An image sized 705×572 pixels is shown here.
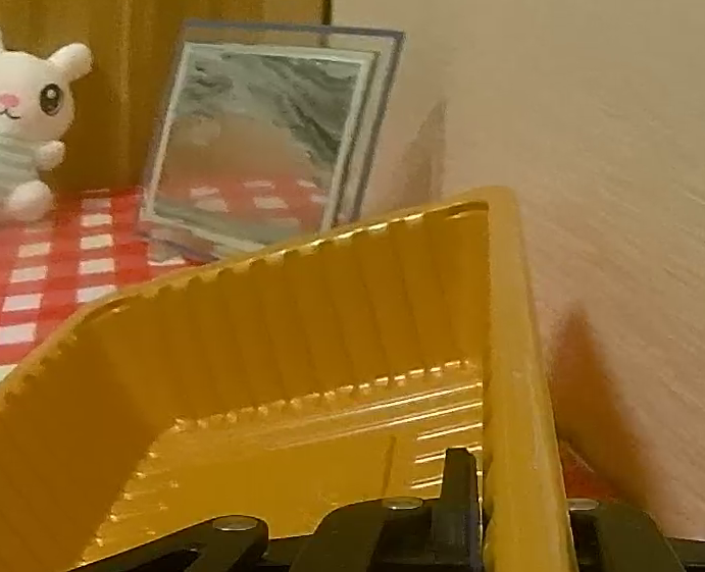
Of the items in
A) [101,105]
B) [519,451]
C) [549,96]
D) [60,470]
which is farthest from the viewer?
[101,105]

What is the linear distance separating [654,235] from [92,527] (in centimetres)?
24.1

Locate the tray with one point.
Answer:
(282, 357)

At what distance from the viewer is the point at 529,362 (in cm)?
14.5

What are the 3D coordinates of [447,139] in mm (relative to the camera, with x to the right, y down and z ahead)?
(59, -93, 473)

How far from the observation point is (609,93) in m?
0.297

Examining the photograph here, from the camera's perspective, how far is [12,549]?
224 mm

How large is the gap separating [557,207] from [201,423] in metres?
0.188

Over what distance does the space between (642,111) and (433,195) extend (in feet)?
0.747

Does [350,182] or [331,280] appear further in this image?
[350,182]

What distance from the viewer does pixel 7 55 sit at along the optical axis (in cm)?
61.0

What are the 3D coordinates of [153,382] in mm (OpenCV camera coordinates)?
(-86, 41, 319)

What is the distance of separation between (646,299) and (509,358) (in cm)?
16.1

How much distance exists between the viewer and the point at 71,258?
55.9cm

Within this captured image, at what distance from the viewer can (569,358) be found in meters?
0.345

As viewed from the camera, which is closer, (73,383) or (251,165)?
(73,383)

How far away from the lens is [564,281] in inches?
13.56

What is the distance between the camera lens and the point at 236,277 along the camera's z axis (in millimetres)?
303
